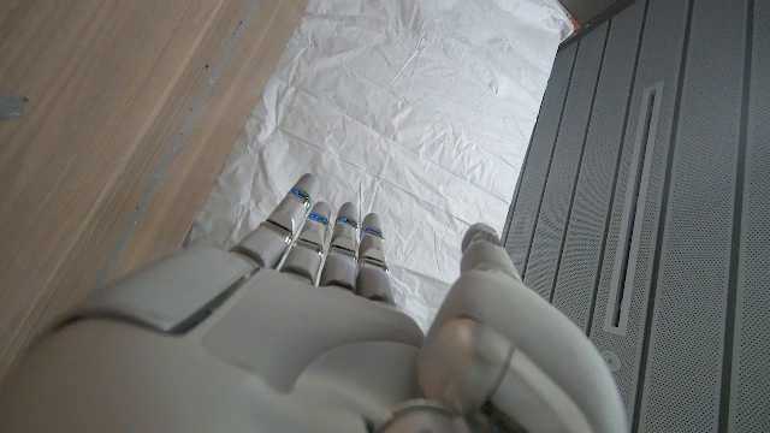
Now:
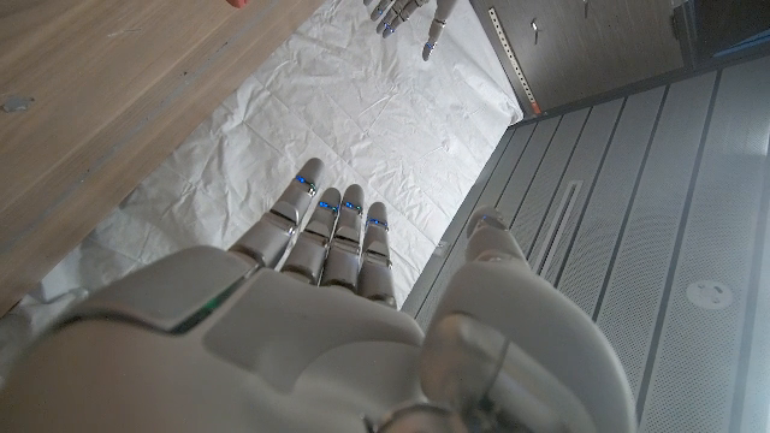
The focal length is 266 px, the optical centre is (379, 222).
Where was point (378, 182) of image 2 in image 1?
[429, 150]
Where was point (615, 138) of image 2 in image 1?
[696, 16]
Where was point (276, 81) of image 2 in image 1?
[298, 73]
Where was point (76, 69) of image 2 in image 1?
[69, 46]
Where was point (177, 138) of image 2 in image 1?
[218, 161]
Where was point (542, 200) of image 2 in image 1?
[612, 122]
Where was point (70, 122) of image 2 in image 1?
[92, 139]
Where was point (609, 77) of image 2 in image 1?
out of view
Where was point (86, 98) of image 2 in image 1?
[100, 100]
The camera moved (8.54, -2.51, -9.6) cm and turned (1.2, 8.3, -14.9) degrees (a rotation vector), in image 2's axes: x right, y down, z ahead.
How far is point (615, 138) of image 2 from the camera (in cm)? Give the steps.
Same point in image 1: (696, 16)
Lens distortion: small, but non-square pixels can throw off triangulation
Depth: about 172.7 cm
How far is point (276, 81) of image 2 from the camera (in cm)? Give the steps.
Same point in image 1: (298, 73)
Lens distortion: small, but non-square pixels can throw off triangulation
Depth: about 76.5 cm
